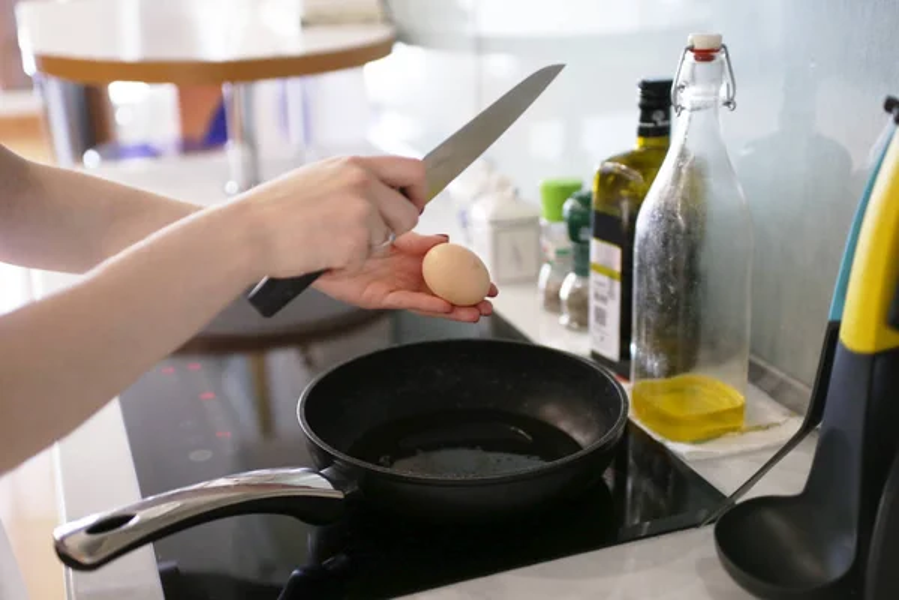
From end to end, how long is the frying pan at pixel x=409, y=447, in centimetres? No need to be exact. 44 cm
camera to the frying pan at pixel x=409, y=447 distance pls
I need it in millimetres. 1148 mm
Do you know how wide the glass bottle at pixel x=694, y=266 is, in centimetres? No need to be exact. 9 cm
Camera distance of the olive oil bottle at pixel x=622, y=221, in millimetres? 1220 mm
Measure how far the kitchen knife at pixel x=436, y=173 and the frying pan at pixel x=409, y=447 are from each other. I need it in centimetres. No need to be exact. 21 cm
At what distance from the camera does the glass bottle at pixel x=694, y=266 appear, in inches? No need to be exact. 46 in
